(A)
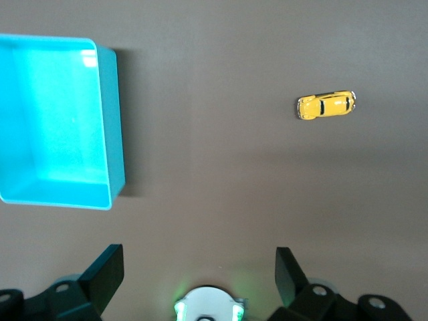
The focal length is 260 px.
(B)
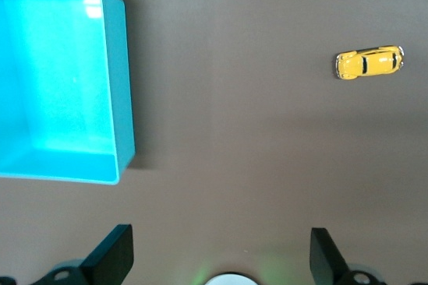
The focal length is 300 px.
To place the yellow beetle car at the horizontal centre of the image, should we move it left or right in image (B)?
left
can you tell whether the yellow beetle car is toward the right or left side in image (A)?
right
